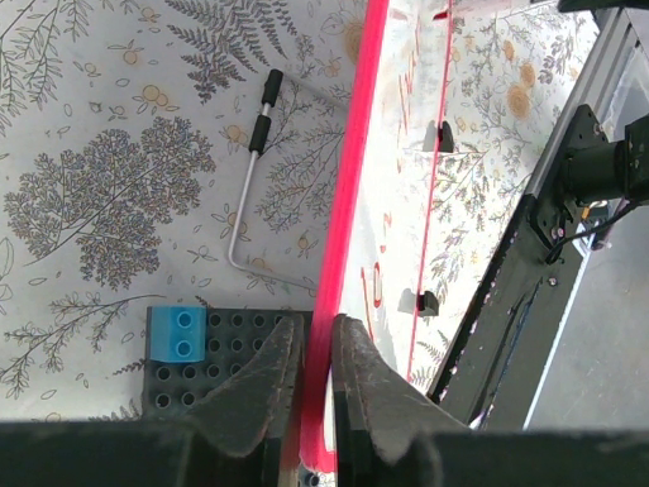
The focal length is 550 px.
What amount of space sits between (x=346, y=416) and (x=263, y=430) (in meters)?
0.01

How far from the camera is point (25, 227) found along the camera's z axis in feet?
0.98

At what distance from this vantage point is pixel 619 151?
1.875 feet

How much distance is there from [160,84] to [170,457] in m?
0.35

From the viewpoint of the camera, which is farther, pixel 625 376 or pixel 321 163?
pixel 625 376

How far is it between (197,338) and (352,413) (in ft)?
0.83

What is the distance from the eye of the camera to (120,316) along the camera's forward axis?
1.060 feet

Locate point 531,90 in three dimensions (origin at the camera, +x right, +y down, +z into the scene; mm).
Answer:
(233, -172, 611)

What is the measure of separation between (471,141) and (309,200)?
8.32 inches

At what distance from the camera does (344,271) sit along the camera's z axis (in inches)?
5.83

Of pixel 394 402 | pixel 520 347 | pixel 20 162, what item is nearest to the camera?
pixel 394 402

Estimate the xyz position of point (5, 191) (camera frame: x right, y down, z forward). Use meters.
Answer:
(-0.171, -0.028, 0.294)

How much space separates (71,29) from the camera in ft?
1.06

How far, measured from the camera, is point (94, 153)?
323 millimetres

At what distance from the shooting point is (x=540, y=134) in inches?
24.24

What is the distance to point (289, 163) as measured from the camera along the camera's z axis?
1.328 feet

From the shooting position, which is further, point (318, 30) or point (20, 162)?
point (318, 30)

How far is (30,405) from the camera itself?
291 mm

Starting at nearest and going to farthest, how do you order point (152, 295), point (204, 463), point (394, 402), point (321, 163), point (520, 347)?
1. point (204, 463)
2. point (394, 402)
3. point (152, 295)
4. point (321, 163)
5. point (520, 347)

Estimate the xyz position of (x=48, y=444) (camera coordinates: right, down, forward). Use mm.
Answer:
(-17, 12, 33)

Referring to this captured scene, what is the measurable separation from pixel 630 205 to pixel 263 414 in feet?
1.98

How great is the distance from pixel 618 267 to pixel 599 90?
0.760 ft

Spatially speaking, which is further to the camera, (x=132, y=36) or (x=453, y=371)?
(x=453, y=371)
